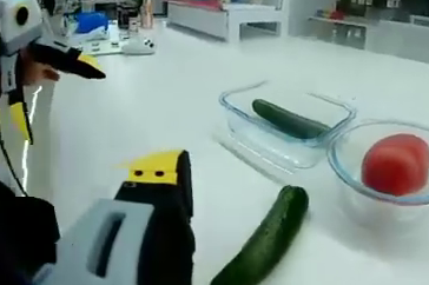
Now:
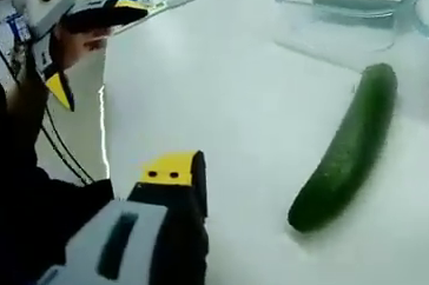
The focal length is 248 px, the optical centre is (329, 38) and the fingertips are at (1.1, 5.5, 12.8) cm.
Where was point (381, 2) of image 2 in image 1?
[311, 126]
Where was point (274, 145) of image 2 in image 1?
[203, 229]
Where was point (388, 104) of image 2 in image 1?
[298, 220]
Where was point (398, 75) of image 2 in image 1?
[312, 196]
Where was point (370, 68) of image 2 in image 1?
[287, 189]
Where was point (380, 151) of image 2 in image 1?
[287, 254]
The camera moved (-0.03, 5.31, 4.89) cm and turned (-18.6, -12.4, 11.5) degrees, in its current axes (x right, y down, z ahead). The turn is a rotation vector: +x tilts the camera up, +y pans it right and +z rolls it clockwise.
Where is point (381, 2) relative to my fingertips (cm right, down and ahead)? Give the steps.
In image 1: (311, 126)
Lens distortion: too large to triangulate
Depth by eye ≈ 34.6 cm
Right of the camera = (x − centre x) × depth ÷ focal length = (381 − 329) × 34.6 ÷ 248 = 7.3 cm
Down from the camera = (y − centre y) × depth ÷ focal length = (2 − 38) × 34.6 ÷ 248 = -5.0 cm
From the fingertips = (right, down, depth) − fingertips = (7.3, -5.0, 34.6) − (1.1, 5.5, 12.8) = (6.2, -10.5, 21.8) cm
Between the fingers? no
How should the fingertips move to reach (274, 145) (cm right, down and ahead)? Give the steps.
In image 1: (203, 229)
Lens distortion: too large to triangulate
Depth by eye ≈ 19.2 cm
Right of the camera ≈ -4.6 cm
Down from the camera ≈ 9.1 cm
From the fingertips = (right, down, depth) − fingertips = (-4.6, 9.1, 19.2) − (1.1, 5.5, 12.8) = (-5.7, 3.6, 6.4) cm
Between the fingers? no
